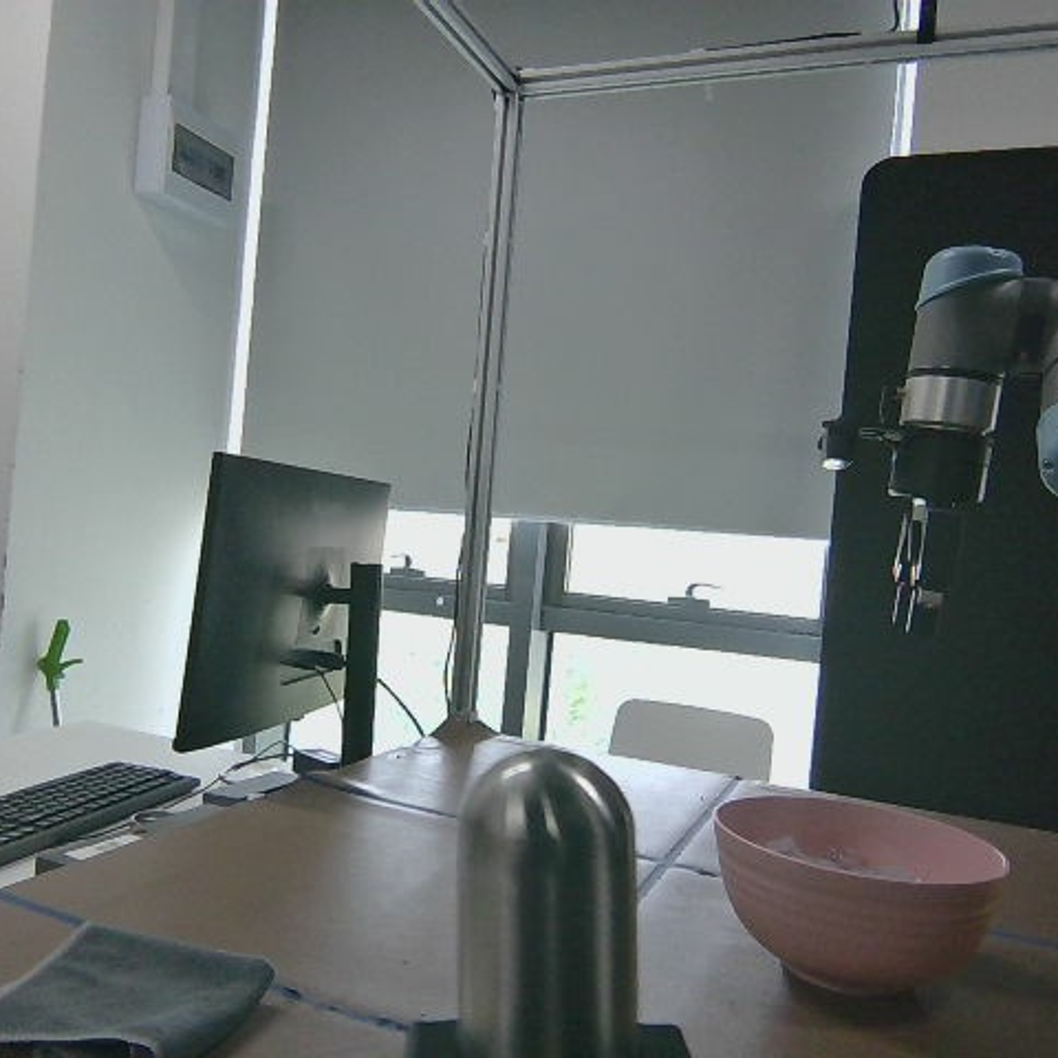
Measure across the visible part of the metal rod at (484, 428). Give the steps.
Real size ≈ 88.7 cm
Edge pixels: (461, 717), (511, 95)
Apparent size = √((511 − 461)² + (717 − 95)²) = 624 px
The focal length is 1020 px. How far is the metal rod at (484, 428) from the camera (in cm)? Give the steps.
Depth = focal length × real size ÷ apparent size = 1020 × 88.7 ÷ 624 = 145.0 cm
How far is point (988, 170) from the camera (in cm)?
219.1
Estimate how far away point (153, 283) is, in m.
2.711
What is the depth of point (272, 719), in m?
1.244
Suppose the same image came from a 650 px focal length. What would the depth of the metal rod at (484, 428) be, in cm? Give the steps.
Depth = focal length × real size ÷ apparent size = 650 × 88.7 ÷ 624 = 92.4 cm
